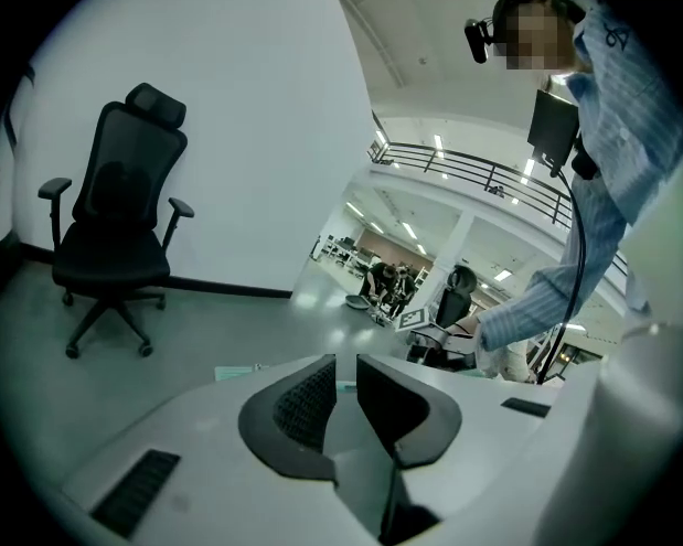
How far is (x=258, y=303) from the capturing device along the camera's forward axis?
5.065 ft

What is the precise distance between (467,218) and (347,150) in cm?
227.2

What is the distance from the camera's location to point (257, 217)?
1245 millimetres

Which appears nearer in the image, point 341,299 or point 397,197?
point 341,299

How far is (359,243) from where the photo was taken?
6.24 meters

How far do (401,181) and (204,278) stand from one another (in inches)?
146.00

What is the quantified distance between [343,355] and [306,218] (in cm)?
137.5

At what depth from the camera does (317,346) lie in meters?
1.43

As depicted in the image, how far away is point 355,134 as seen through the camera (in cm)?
135.7

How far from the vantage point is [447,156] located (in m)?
2.86

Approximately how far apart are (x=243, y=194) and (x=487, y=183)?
368.9 cm

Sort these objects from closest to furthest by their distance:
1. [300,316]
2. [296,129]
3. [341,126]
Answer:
[296,129]
[341,126]
[300,316]

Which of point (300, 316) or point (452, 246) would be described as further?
point (452, 246)

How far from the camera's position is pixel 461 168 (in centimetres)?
259.7

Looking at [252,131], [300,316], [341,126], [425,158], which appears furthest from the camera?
[425,158]

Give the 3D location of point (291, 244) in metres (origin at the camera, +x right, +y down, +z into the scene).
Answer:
(-0.496, -0.288, 1.613)

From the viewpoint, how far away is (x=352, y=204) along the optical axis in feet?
16.98

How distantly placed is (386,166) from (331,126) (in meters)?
2.73

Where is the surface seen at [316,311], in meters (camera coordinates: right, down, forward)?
(-0.323, 0.492, 2.065)

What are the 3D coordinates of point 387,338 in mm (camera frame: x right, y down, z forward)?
(713, 1004, 2403)

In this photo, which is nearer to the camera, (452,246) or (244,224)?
(244,224)

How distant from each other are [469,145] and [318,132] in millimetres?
5465

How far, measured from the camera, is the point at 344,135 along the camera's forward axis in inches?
51.04
